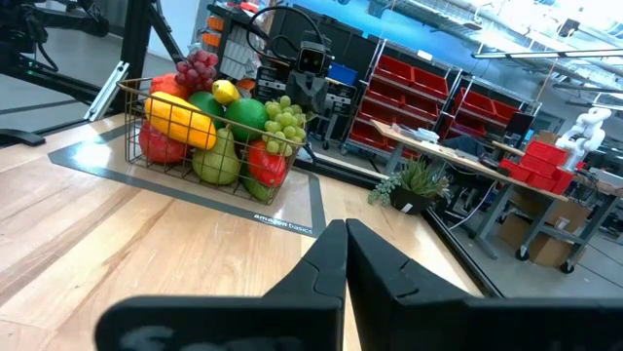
To get the red apple out of the picture by the shortest sideways route, do I slide it right or left?
Answer:
left
In a selfie-style mirrored version of this photo, is the produce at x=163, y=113 on the right side?
Answer:
yes
